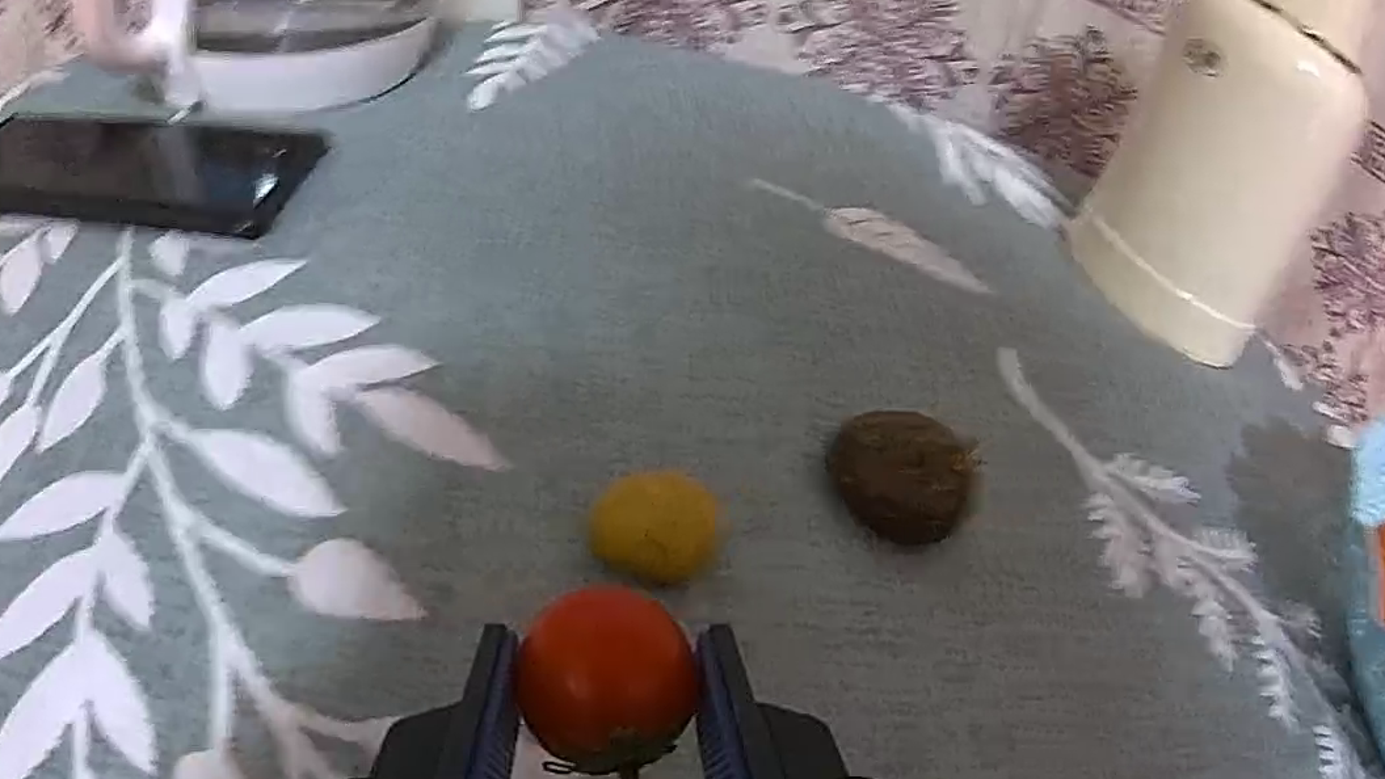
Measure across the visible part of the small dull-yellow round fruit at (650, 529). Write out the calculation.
True size ≈ 2.9 cm
Opposite edges: (588, 529), (720, 529)
Size in the image = 720 − 588 = 132 px
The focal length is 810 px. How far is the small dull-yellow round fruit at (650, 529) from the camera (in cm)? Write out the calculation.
Depth = focal length × true size / size in the image = 810 × 2.9 / 132 = 17.8 cm
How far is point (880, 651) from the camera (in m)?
0.18
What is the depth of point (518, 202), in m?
0.29
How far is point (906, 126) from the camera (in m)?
0.44
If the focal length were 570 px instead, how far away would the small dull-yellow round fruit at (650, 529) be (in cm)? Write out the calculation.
Depth = focal length × true size / size in the image = 570 × 2.9 / 132 = 12.5 cm
